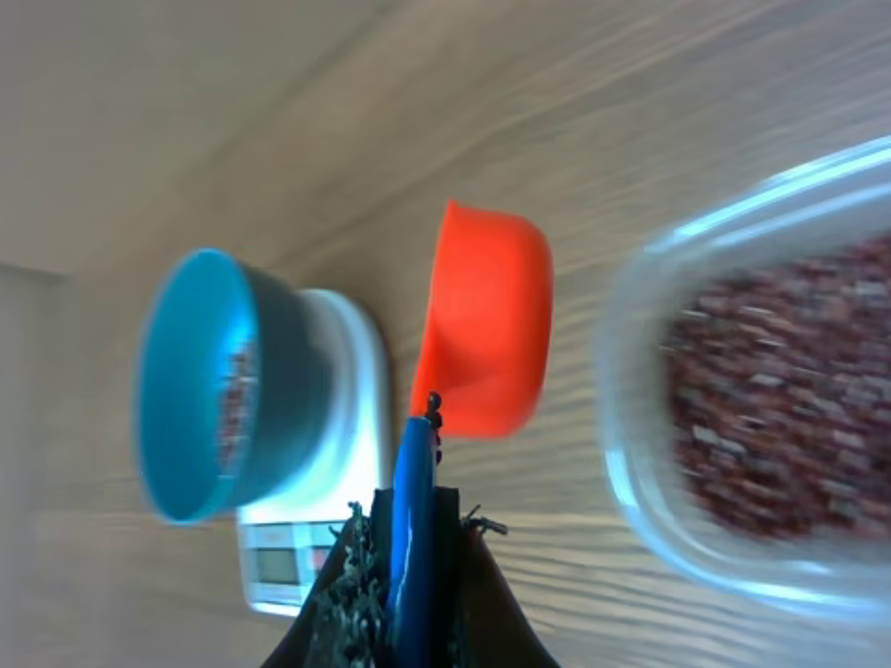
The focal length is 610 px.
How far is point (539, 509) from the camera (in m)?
0.303
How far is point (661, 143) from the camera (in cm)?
28.7
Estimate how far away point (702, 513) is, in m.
0.201
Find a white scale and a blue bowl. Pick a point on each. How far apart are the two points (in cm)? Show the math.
White scale: pixel (284, 522), depth ≈ 41.4 cm
Blue bowl: pixel (227, 308), depth ≈ 43.1 cm
Difference across the image ≈ 15.4 cm
Depth difference = 43.1 - 41.4 = 1.7 cm
Distance = √(difference across the image² + depth difference²) = √(15.4² + 1.7²) = 15.5 cm
